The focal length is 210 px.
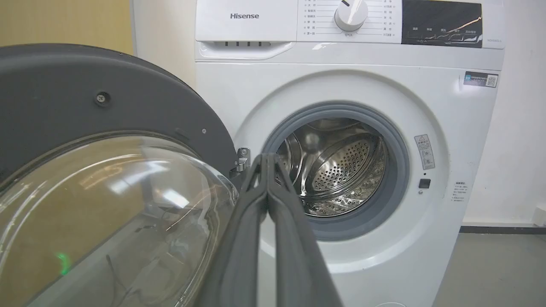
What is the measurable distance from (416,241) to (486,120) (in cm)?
30.5

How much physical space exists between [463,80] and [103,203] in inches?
23.70

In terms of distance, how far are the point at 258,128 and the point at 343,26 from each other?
257 mm

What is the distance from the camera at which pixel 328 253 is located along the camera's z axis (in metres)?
0.53

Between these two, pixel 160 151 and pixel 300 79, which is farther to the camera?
pixel 300 79

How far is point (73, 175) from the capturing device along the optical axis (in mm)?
202

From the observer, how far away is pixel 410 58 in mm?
382

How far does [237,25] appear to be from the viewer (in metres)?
0.39

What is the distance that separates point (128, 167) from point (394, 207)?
20.94 inches

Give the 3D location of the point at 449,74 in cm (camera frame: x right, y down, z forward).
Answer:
(34.3, -14.3, 38.2)

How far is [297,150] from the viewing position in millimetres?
856

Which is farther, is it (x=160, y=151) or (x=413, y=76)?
(x=413, y=76)

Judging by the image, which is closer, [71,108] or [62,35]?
[71,108]

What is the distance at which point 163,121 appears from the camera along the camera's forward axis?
0.27 meters

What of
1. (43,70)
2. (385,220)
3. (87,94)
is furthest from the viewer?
(385,220)

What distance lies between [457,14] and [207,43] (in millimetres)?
476

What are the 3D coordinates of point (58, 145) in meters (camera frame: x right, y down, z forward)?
(-0.198, -0.004, 0.188)

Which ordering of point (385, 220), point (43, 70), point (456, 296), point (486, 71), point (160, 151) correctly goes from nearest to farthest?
point (43, 70) → point (160, 151) → point (486, 71) → point (385, 220) → point (456, 296)

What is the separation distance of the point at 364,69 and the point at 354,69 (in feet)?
0.06

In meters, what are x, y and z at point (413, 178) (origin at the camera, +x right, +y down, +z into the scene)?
(0.324, 0.067, 0.461)

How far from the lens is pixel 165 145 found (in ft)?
0.88

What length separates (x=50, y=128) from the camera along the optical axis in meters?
0.18

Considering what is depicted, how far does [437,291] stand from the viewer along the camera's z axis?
1.700 feet
